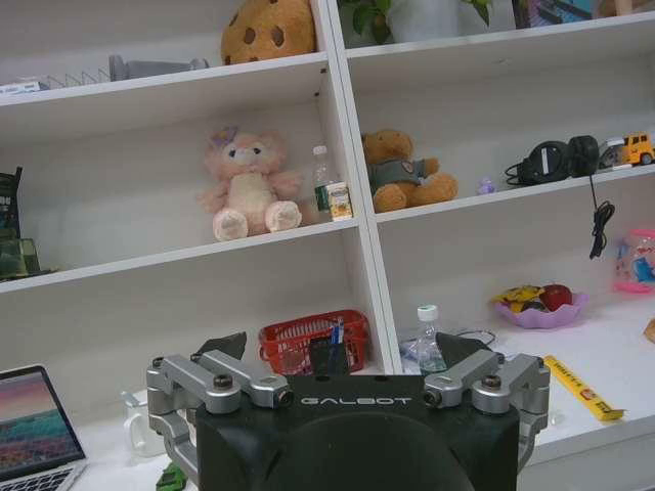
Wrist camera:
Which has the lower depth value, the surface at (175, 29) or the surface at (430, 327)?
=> the surface at (430, 327)
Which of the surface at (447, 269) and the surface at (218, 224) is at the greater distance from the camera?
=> the surface at (447, 269)
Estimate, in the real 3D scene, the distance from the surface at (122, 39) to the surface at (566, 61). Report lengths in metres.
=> 1.174 metres
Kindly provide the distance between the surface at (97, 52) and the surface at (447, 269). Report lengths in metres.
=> 1.059 metres
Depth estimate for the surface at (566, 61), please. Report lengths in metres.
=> 1.095 metres
